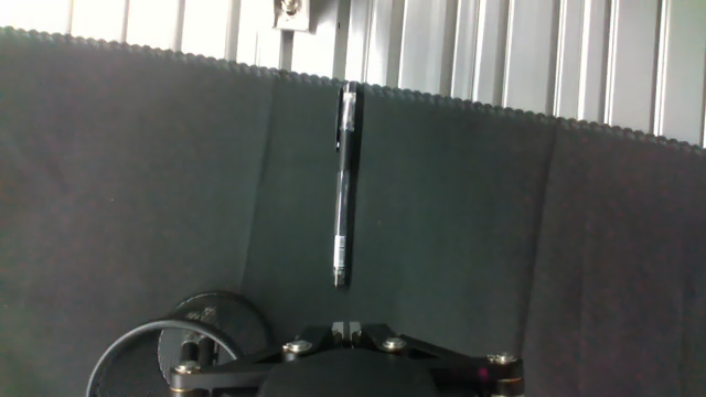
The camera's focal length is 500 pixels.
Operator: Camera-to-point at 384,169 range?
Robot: I'd estimate 365 millimetres.
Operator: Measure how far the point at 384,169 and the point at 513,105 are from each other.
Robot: Around 108 millimetres, point to point.
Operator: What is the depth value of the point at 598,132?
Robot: The camera is 371 millimetres from the point at 598,132.
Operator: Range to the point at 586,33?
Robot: Around 374 millimetres.
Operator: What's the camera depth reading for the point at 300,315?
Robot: About 359 millimetres.
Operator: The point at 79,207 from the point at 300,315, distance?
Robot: Around 174 millimetres, point to point.
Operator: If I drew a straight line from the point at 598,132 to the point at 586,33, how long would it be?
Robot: They're about 75 millimetres apart.
